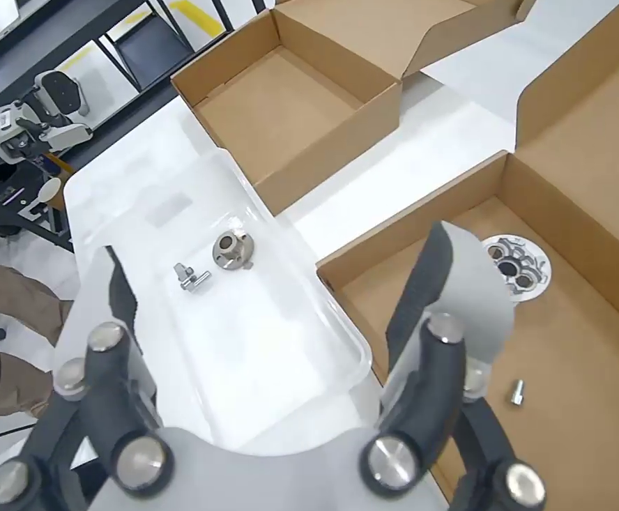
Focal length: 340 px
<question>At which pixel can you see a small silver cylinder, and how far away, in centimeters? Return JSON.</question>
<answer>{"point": [516, 391], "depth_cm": 29.7}</answer>
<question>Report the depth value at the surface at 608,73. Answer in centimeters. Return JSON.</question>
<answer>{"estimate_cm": 28.3}</answer>
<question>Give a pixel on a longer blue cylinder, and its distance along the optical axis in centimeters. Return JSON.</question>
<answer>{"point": null, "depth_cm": null}</answer>
